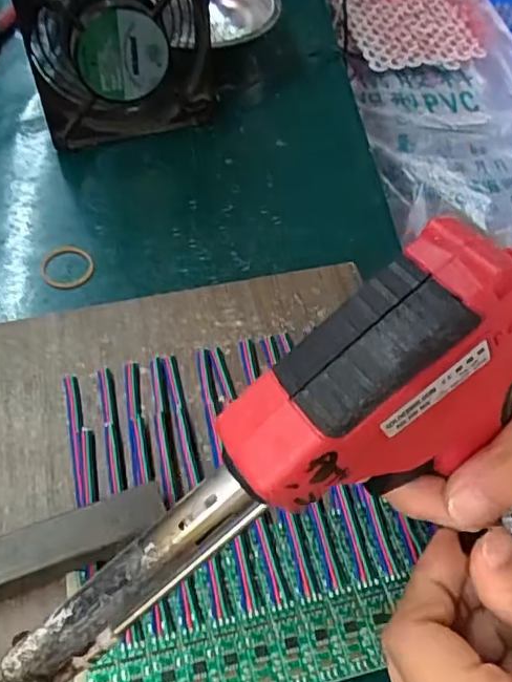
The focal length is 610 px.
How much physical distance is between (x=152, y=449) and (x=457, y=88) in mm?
1009

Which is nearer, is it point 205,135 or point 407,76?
point 205,135

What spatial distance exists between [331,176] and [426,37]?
0.830 m

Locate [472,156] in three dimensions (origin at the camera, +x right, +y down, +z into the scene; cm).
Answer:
(33.2, -28.1, 96.2)

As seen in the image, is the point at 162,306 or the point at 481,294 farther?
the point at 162,306

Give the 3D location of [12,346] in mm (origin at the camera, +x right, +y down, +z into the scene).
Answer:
(-124, 3, 311)

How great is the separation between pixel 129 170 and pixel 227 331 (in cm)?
18.7

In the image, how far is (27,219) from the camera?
1.336ft

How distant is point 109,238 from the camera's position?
0.402 metres

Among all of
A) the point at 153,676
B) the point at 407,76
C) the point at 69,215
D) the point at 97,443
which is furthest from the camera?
the point at 407,76

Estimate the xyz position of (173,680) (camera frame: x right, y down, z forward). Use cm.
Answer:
(-3.1, 12.7, 22.1)

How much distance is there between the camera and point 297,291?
0.340 meters

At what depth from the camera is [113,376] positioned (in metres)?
0.303

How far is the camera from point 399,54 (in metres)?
1.093

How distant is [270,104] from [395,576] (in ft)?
1.250

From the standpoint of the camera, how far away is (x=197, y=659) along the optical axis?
0.226 m

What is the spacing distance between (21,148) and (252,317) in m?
0.241

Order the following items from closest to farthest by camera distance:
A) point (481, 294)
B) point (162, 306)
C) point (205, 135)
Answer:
point (481, 294) < point (162, 306) < point (205, 135)

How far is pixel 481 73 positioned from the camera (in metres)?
1.088

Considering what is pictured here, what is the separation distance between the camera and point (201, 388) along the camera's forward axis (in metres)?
0.299

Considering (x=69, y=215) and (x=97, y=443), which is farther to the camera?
(x=69, y=215)

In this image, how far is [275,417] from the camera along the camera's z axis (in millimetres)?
146
